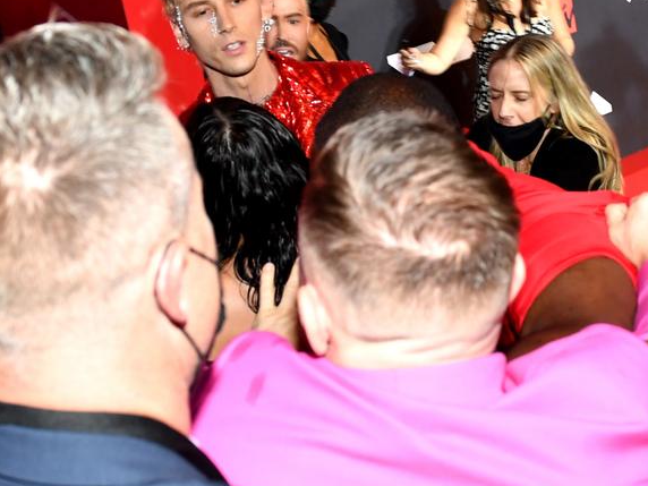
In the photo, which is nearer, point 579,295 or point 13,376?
point 13,376

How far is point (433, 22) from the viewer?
5.47m

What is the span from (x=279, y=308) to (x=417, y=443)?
839mm

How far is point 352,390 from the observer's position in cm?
130

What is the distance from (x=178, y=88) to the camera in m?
4.59

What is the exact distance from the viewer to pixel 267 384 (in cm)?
136

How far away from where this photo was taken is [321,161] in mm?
1397

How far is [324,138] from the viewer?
8.05 ft

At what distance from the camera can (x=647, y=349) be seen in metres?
1.40

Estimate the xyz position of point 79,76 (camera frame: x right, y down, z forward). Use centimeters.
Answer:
(-24, -16, 110)

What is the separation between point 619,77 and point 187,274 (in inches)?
212

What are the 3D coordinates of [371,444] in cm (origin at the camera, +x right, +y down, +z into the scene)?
(5, 22, 127)

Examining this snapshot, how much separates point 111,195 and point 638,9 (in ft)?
18.5

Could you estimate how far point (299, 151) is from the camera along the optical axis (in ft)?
7.23

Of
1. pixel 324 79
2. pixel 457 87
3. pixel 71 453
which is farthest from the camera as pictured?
pixel 457 87

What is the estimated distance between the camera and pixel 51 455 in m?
1.07

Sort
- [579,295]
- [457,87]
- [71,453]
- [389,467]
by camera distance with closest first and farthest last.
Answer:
[71,453] < [389,467] < [579,295] < [457,87]

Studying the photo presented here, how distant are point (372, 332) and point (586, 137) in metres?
2.42

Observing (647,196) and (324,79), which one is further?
(324,79)

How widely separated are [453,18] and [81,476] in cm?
419

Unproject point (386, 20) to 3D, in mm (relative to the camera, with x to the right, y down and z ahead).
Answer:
(296, -1045, 5348)

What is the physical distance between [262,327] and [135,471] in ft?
3.38

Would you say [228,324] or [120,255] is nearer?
[120,255]
